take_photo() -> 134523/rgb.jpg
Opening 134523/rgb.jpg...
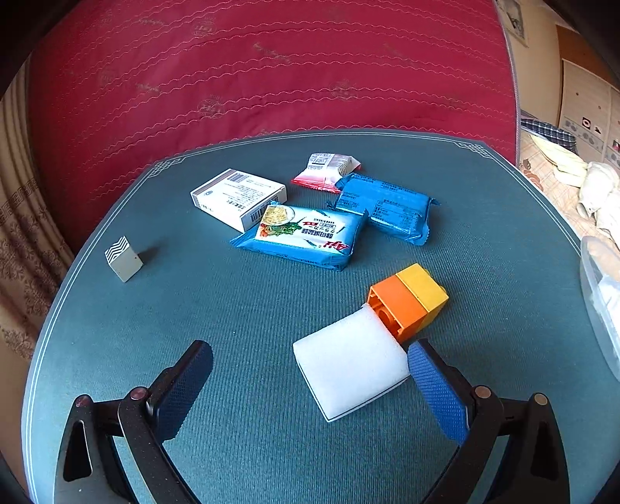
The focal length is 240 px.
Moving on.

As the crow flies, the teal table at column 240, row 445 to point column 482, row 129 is 0.845 meters.
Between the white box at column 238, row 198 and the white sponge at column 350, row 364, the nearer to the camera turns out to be the white sponge.
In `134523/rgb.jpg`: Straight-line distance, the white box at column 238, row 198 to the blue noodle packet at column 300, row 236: 0.093 meters.
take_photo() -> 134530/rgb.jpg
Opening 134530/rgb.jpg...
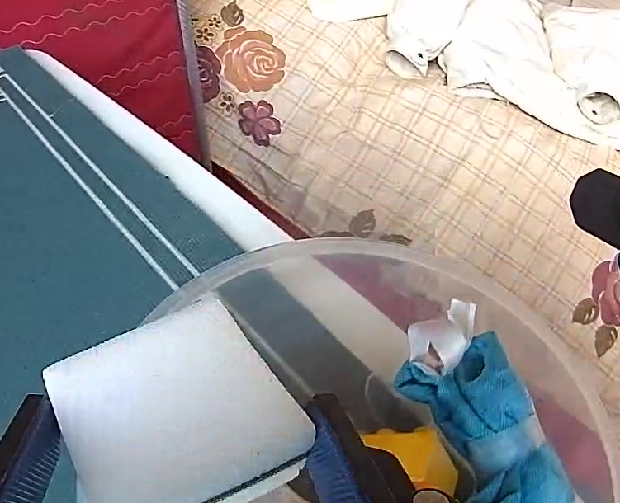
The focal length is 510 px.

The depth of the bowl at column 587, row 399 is 0.215 meters.
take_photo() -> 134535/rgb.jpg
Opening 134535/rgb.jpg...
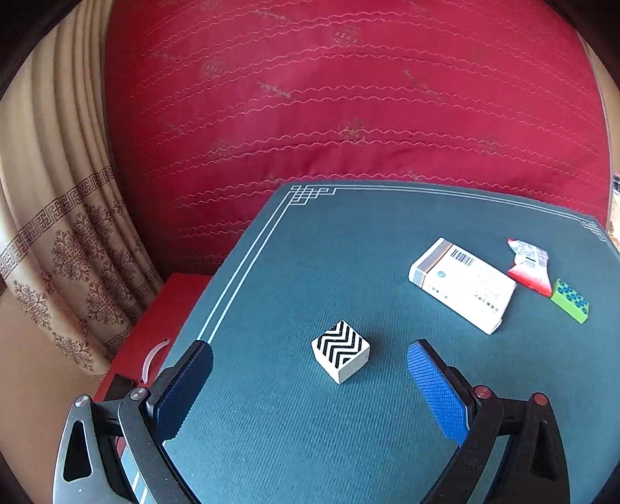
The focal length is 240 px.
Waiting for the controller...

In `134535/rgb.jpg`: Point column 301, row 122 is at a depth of 0.436 meters.
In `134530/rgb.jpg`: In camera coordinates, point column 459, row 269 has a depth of 0.255 meters.
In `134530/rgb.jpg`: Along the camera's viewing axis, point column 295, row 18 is 0.883 meters out.
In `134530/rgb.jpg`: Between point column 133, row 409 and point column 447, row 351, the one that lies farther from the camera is point column 447, row 351.
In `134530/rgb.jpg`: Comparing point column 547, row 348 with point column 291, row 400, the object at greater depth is point column 547, row 348.
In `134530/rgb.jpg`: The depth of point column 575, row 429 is 0.211 meters.
